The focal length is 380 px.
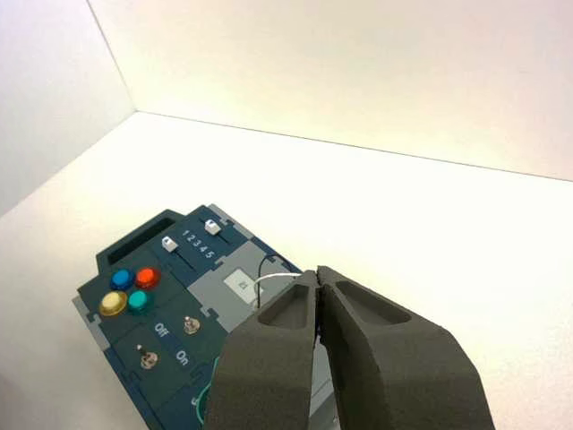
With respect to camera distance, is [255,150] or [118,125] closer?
[255,150]

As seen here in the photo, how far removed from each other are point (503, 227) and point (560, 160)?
0.471 feet

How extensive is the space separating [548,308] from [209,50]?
69.4 centimetres

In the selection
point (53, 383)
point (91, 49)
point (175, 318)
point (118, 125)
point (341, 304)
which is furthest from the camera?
point (118, 125)

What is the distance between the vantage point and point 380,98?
0.63 meters

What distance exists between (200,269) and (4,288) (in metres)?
0.38

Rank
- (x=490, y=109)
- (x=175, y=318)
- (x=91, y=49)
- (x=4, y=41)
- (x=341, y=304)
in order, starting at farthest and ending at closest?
1. (x=91, y=49)
2. (x=4, y=41)
3. (x=490, y=109)
4. (x=175, y=318)
5. (x=341, y=304)

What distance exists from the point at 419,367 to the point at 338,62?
62.2 cm

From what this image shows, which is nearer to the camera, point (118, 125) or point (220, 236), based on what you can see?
point (220, 236)

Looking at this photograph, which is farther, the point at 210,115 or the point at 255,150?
the point at 210,115

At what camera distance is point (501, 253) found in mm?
495

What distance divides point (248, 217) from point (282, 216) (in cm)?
5.7

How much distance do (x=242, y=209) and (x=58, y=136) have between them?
0.49 metres

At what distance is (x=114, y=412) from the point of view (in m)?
0.45

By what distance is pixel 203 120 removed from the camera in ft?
2.89

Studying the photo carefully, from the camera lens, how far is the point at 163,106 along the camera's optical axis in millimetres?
921

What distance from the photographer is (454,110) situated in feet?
1.91

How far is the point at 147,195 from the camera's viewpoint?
72.5 centimetres

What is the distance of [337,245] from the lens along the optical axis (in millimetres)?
555

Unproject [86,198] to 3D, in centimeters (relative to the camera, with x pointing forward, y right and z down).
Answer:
(75.8, -39.4, -3.3)

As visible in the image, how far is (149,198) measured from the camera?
718 millimetres

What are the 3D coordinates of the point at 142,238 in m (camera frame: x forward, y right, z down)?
(0.549, -0.205, 0.034)

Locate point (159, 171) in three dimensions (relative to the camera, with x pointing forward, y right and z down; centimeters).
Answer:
(77.4, -25.5, -8.8)
